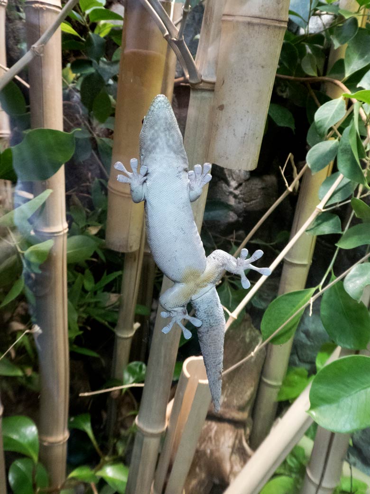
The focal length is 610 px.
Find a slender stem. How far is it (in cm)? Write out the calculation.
Pixel: (284, 251)
Edge pixels: (225, 329), (342, 175)
Span in pixels = √((342 − 225)² + (329 − 175)²) = 193 px
Real span ≈ 16.8 cm
Distance = focal length × real span / span in pixels = 610 × 16.8 / 193 = 53.1 cm
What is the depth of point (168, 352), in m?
0.538
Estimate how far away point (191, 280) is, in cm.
39.9
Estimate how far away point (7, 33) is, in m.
0.494
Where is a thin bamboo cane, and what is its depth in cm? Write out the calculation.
Pixel: (171, 340)
Edge pixels: (140, 492), (219, 1)
Span in pixels = √((219 − 140)² + (492 − 1)²) = 497 px
Real span ≈ 44.4 cm
Distance = focal length × real span / span in pixels = 610 × 44.4 / 497 = 54.5 cm
